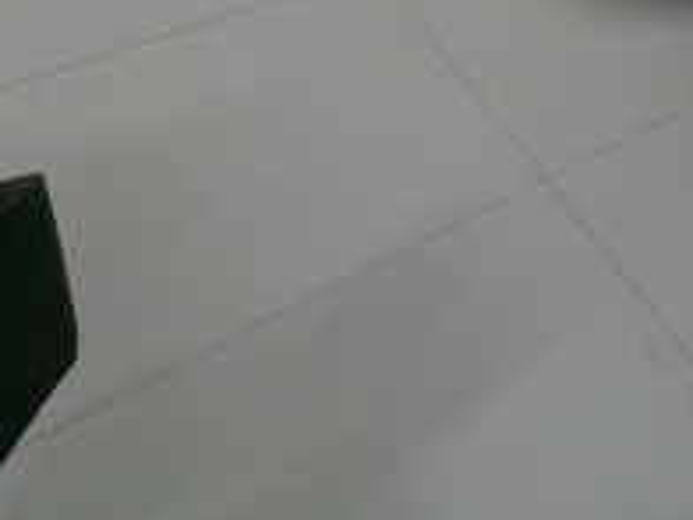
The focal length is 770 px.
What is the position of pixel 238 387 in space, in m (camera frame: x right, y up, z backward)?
(-0.025, -0.029, -0.178)

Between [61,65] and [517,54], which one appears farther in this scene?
[517,54]

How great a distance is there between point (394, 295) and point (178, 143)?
71mm

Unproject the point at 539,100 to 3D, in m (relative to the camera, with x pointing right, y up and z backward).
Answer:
(0.060, 0.049, -0.236)

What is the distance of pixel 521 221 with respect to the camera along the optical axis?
213mm

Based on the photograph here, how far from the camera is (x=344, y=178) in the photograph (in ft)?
0.695

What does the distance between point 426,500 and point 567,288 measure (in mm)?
71

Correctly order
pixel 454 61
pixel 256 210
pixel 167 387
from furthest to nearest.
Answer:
1. pixel 454 61
2. pixel 256 210
3. pixel 167 387

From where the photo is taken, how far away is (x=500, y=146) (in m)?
0.225

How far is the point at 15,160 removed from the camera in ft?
0.655

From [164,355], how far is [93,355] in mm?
16

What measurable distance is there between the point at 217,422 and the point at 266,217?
5.6 cm

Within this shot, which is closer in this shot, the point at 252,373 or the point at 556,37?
the point at 252,373

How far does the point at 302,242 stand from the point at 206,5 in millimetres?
86

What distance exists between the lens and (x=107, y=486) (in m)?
0.164

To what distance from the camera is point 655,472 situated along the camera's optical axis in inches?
7.20

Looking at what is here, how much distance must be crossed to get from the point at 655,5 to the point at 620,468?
0.556 feet

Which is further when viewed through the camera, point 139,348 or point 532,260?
point 532,260

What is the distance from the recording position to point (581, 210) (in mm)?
218

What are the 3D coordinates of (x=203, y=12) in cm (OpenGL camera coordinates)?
(-4.3, 7.4, -23.4)

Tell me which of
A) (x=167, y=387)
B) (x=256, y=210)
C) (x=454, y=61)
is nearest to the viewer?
(x=167, y=387)

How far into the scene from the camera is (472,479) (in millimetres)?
176

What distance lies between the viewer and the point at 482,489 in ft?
0.573
